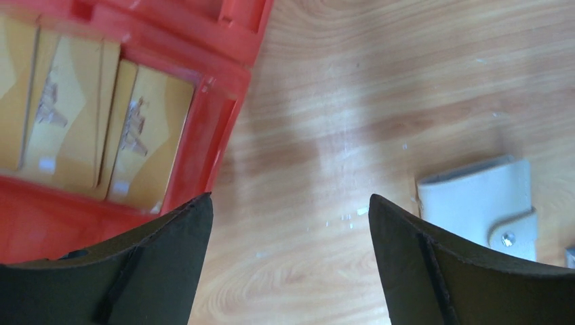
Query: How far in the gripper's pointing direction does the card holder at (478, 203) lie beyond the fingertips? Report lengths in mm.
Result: About 24 mm.
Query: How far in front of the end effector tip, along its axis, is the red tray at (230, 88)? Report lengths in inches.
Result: About 1.6 in.
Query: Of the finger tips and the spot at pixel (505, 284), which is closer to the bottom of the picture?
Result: The spot at pixel (505, 284).
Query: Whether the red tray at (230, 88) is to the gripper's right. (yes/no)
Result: No.
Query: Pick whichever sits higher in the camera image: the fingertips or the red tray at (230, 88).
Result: The red tray at (230, 88).
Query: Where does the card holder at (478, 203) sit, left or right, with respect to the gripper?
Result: Right.
